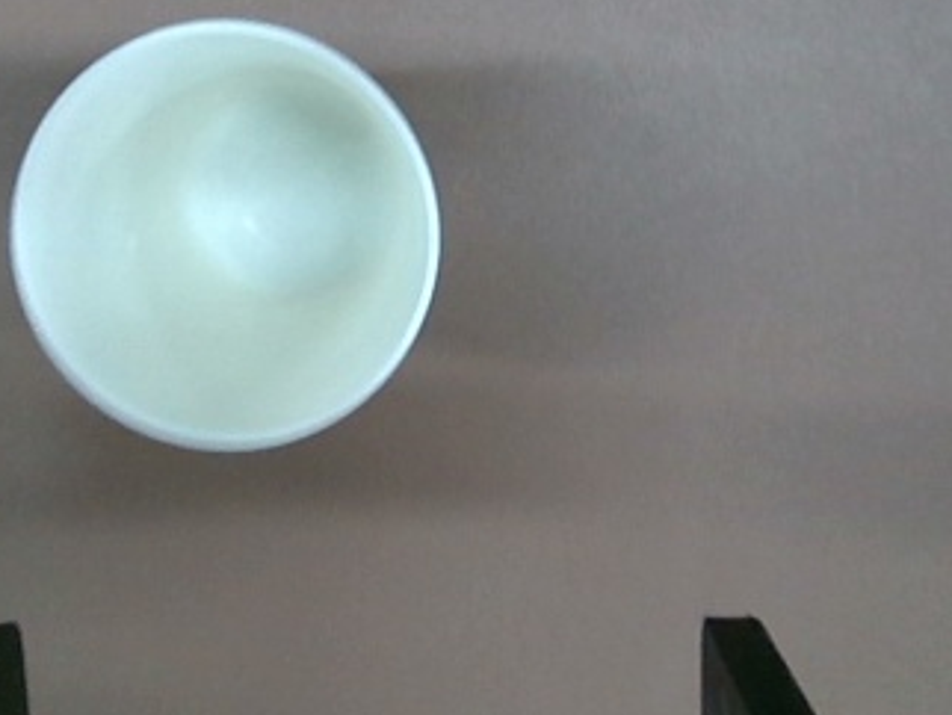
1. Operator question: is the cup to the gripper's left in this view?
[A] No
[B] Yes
B
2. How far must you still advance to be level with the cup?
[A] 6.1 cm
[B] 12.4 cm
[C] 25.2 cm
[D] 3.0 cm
B
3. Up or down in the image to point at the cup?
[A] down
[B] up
B
